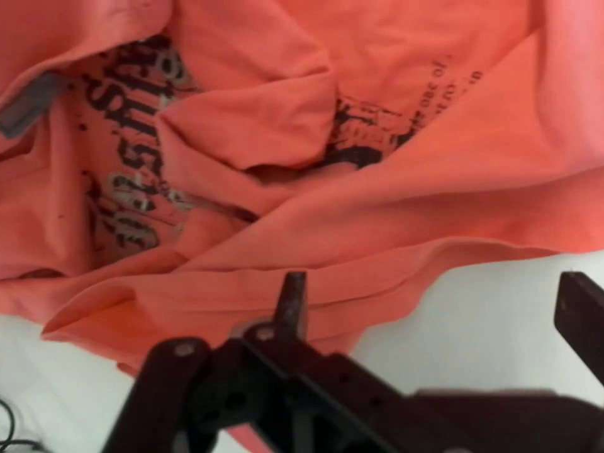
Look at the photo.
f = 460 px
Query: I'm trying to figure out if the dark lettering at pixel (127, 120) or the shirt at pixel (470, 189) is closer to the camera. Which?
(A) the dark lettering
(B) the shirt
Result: (B) the shirt
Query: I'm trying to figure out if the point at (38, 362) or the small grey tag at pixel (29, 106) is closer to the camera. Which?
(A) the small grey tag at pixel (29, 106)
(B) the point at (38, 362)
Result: (A) the small grey tag at pixel (29, 106)
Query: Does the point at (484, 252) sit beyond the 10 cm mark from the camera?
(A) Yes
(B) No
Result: (A) Yes
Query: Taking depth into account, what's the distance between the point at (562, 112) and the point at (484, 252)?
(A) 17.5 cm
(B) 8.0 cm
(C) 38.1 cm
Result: (B) 8.0 cm
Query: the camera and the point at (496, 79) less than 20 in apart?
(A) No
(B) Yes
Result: (B) Yes
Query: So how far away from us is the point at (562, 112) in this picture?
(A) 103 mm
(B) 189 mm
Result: (B) 189 mm
